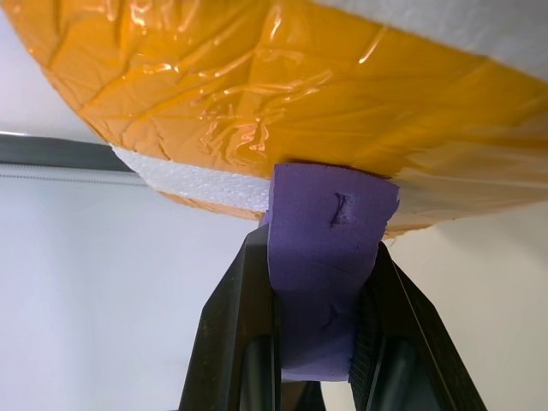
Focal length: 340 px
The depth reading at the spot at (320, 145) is 6 centimeters.
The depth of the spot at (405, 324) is 6 centimeters.
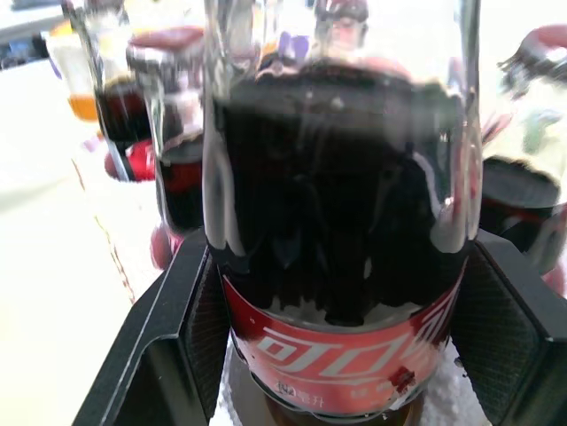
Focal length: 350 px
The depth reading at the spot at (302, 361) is 6 centimeters.
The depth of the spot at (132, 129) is 20 centimeters.
